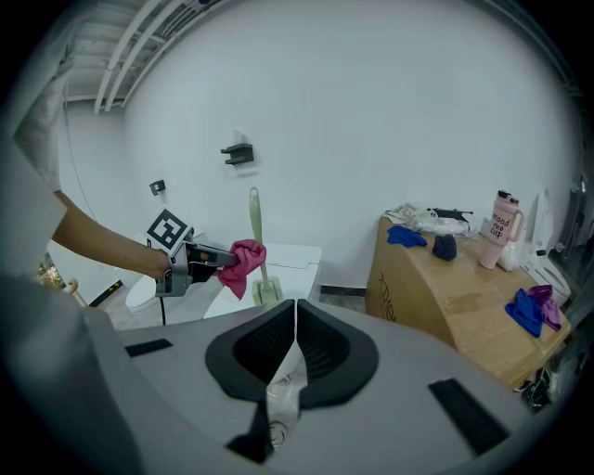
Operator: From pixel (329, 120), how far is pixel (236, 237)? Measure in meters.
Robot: 0.977
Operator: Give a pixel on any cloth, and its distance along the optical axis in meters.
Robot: (244, 260), 0.297 m
